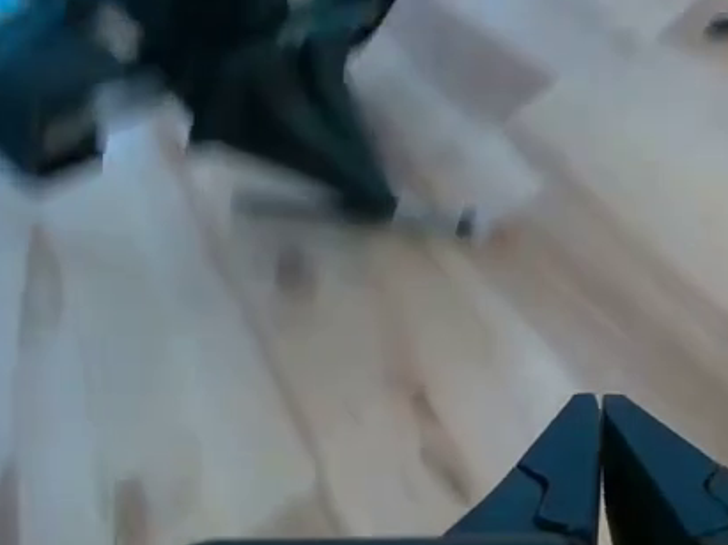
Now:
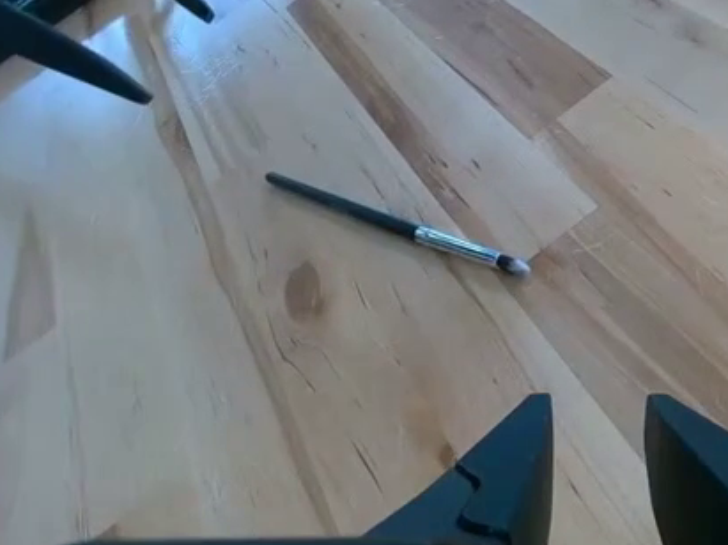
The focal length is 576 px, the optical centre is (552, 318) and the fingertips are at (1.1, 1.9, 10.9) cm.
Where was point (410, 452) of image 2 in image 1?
[387, 394]
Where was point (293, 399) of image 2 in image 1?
[286, 363]
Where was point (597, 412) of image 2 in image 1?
[544, 348]
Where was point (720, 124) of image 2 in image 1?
[648, 115]
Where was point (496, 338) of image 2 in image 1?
[459, 296]
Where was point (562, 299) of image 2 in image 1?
[514, 260]
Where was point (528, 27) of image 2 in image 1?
[488, 39]
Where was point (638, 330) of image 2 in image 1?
[581, 283]
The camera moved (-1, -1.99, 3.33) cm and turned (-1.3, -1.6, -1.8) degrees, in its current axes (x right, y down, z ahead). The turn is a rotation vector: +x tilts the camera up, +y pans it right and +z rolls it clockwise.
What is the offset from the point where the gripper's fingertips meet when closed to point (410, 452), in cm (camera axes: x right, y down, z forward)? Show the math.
Same point in image 1: (387, 394)
Lens distortion: small
With the camera's turn undone = (387, 394) rotated by (1.3, 1.6, 1.8) degrees = (403, 375)
Disparity in y = 375 - 452 = -77 px
Pixels from centre = 375 - 318 = 57 px
Depth = (focal length * move down - pixels from centre * move ahead) / disparity = (576 * (-1.99) - 57 * 3.33) / (-77) = (-1146.24 - 189.81) / (-77) = -1336.05 / (-77) = 17.4 cm
Right of the camera = (x - centre x) * depth / focal length = (410 - 552) * 17.4 / 576 = -4.3 cm
Down from the camera = (y - centre y) * depth / focal length = (452 - 318) * 17.4 / 576 = 4.0 cm
Offset = (right, down, depth) - fingertips = (-4.3, 4.0, 17.4) - (1.1, 1.9, 10.9) = (-5.4, 2.1, 6.5) cm
Is that point where the fingertips would close? no
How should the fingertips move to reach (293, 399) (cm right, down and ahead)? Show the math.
Same point in image 1: (286, 363)
Lens distortion: small
With the camera's turn undone = (286, 363) rotated by (1.3, 1.6, 1.8) degrees = (305, 341)
Disparity in y = 341 - 399 = -58 px
Pixels from centre = 341 - 318 = 23 px
Depth = (focal length * move down - pixels from centre * move ahead) / disparity = (576 * (-1.99) - 23 * 3.33) / (-58) = (-1146.24 - 76.59) / (-58) = -1222.83 / (-58) = 21.1 cm
Right of the camera = (x - centre x) * depth / focal length = (293 - 552) * 21.1 / 576 = -9.5 cm
Down from the camera = (y - centre y) * depth / focal length = (399 - 318) * 21.1 / 576 = 3.0 cm
Offset = (right, down, depth) - fingertips = (-9.5, 3.0, 21.1) - (1.1, 1.9, 10.9) = (-10.6, 1.1, 10.2) cm
Is that point where the fingertips would close? no
